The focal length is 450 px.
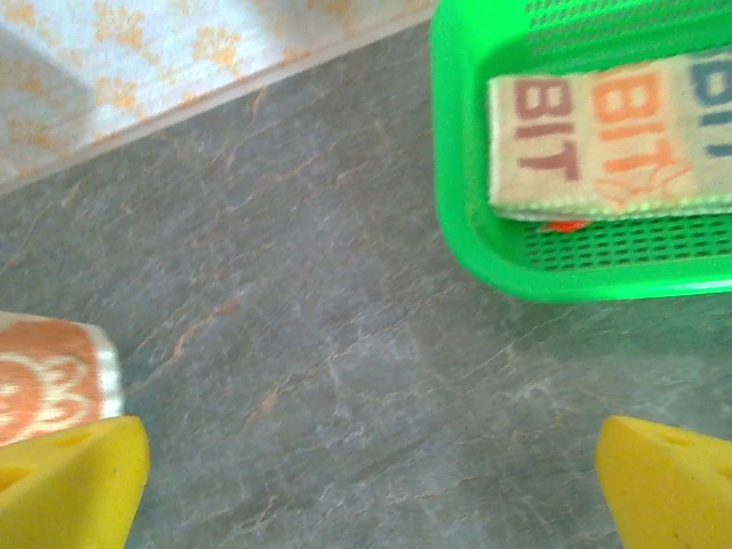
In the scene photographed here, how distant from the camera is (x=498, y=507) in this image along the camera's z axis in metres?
0.29

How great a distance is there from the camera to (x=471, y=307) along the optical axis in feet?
1.10

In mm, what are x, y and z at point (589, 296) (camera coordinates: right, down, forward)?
(109, 13, 221)

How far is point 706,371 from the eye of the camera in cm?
27.3

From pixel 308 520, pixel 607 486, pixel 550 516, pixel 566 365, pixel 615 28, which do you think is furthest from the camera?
pixel 615 28

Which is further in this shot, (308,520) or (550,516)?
(308,520)

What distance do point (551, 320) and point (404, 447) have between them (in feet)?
0.45

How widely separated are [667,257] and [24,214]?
2.306 feet

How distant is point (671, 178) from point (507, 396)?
0.18 meters

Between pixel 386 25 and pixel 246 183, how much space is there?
225mm

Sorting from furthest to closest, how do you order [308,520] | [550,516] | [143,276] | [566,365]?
[143,276], [308,520], [566,365], [550,516]

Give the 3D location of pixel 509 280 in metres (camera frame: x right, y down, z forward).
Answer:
(0.073, 0.005, 0.236)

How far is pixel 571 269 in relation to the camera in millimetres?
318

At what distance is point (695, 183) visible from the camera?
28.3 cm

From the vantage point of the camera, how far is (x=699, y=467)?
0.226 feet

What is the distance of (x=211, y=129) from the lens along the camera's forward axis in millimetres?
504

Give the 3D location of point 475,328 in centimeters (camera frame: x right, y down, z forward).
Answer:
(7.7, 4.3, 33.0)

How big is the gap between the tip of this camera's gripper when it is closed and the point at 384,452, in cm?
24.8

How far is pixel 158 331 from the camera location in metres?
0.43

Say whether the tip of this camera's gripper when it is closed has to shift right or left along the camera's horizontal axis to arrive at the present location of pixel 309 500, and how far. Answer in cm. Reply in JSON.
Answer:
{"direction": "left", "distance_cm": 4.6}

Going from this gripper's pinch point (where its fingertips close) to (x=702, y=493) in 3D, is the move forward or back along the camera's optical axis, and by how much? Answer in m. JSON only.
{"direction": "back", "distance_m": 0.028}

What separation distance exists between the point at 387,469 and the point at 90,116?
54.5 cm

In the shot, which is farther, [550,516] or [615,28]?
[615,28]

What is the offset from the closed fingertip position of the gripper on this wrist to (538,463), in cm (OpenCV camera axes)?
(10.8, 9.0, 19.4)

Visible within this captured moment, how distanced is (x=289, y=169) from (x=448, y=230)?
23.6cm

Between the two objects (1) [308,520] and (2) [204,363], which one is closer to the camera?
(1) [308,520]

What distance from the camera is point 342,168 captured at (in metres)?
0.42
